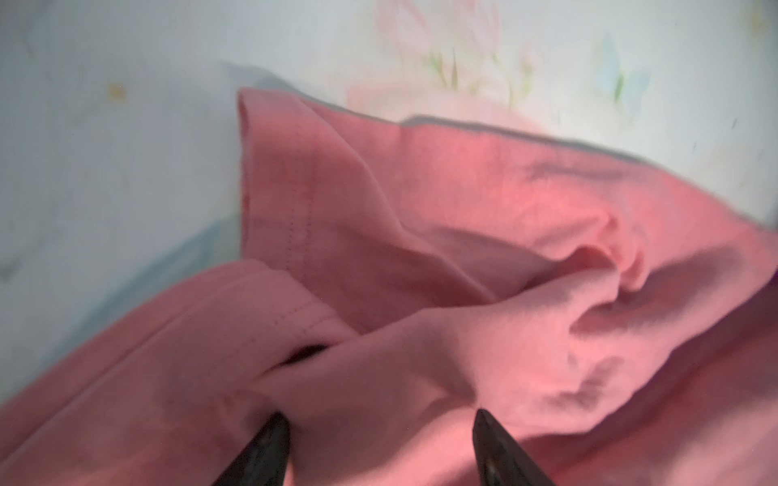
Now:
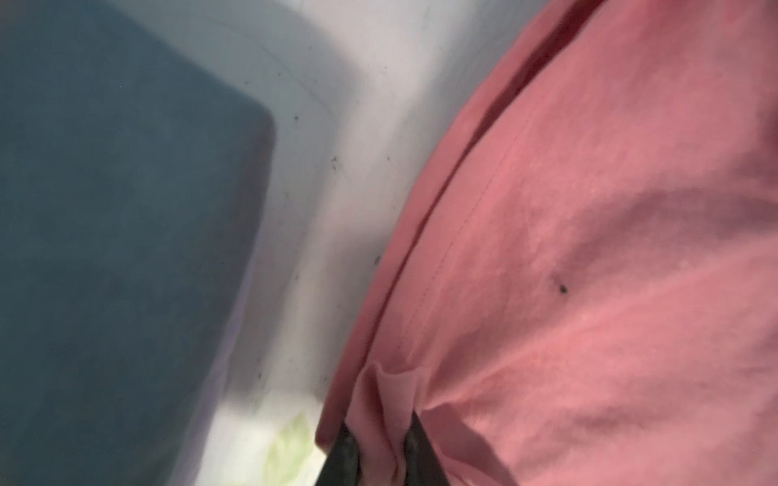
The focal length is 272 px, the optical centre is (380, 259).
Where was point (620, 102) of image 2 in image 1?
out of view
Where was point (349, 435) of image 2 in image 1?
on the gripper
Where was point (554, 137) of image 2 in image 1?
out of view
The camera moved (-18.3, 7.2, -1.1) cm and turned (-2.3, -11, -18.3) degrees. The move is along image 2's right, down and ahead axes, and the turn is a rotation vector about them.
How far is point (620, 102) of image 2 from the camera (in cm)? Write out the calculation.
Same point in image 1: out of view, so can't triangulate
Estimated depth ~ 8.9 cm
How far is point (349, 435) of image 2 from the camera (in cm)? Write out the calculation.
Same point in image 1: it moves with the camera, so can't triangulate
Estimated depth ~ 7.9 cm
